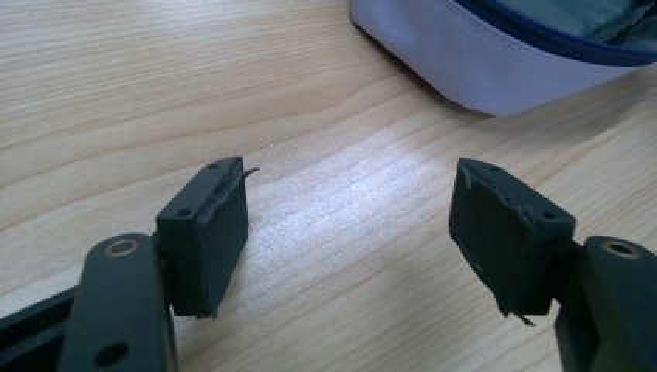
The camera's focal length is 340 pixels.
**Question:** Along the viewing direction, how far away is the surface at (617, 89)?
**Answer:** 192 millimeters

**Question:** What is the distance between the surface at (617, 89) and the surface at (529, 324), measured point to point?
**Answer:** 163 millimeters

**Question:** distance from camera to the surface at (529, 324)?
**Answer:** 111 millimeters

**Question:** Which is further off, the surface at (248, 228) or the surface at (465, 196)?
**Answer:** the surface at (248, 228)

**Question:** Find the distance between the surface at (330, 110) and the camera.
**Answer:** 139 millimeters

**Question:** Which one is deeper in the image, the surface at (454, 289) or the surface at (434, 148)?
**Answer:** the surface at (434, 148)

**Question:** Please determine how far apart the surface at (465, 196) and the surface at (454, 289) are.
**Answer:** 44 millimeters

